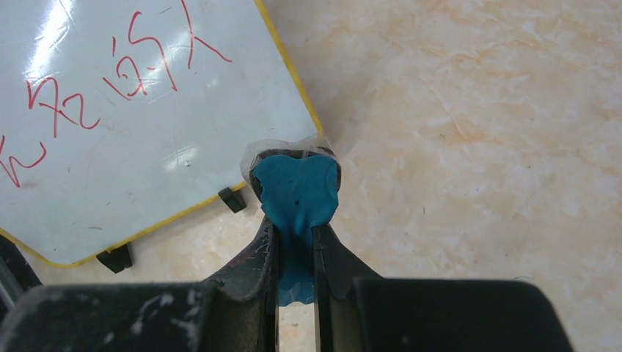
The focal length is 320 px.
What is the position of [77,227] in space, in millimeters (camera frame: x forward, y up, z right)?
(340, -54, -254)

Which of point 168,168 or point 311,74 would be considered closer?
point 168,168

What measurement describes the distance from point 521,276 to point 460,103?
182 mm

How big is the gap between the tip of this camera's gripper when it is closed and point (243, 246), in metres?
0.223

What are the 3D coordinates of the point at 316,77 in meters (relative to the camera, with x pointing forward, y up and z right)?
(0.389, 0.124, 0.006)

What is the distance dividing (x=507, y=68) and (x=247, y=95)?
0.918ft

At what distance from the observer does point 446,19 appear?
14.63 inches

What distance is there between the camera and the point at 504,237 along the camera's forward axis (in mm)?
300

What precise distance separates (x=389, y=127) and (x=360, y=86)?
0.063 metres

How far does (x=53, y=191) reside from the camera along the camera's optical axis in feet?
1.019

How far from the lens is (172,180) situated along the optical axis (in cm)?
32.8

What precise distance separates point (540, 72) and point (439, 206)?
181mm

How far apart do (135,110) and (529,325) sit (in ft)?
1.042

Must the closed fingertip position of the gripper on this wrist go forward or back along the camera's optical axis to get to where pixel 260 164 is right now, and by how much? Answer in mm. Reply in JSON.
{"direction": "back", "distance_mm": 31}

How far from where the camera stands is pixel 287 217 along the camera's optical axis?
12.2 centimetres

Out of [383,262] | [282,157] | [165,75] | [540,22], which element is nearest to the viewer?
[282,157]

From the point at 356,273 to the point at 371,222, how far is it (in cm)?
25.3

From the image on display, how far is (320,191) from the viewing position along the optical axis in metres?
0.121

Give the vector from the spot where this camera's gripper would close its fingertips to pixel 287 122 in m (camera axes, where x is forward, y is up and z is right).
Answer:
(0.166, 0.075, -0.019)

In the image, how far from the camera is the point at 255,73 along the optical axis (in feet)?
0.927

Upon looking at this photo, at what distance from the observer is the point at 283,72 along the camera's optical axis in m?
0.286

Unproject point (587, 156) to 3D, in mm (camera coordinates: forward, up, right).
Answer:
(303, 21, 267)

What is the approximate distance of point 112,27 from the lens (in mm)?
246

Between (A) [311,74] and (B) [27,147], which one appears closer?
(B) [27,147]

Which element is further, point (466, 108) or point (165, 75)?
point (466, 108)

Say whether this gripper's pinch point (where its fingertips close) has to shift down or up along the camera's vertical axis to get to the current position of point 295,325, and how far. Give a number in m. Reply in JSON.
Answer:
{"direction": "down", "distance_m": 0.129}

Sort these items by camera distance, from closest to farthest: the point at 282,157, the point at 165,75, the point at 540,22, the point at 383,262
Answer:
1. the point at 282,157
2. the point at 165,75
3. the point at 383,262
4. the point at 540,22
